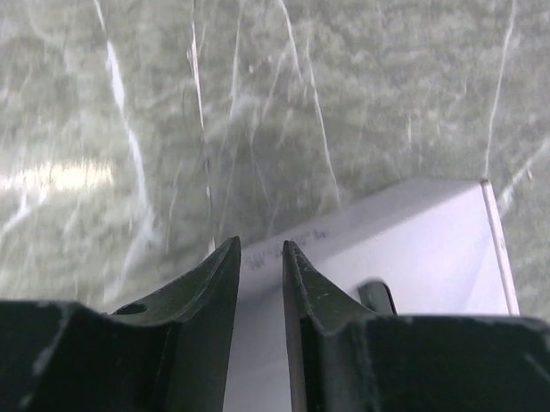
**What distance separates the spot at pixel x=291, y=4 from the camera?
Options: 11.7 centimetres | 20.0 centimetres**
20.0 centimetres

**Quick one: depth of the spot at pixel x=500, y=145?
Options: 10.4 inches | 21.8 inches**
10.4 inches

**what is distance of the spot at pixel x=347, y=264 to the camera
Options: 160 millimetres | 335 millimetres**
160 millimetres

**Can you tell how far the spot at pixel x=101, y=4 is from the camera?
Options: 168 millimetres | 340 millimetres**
168 millimetres

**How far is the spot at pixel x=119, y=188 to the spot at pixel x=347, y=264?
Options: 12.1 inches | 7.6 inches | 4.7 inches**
4.7 inches

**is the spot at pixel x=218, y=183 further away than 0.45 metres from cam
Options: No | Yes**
No

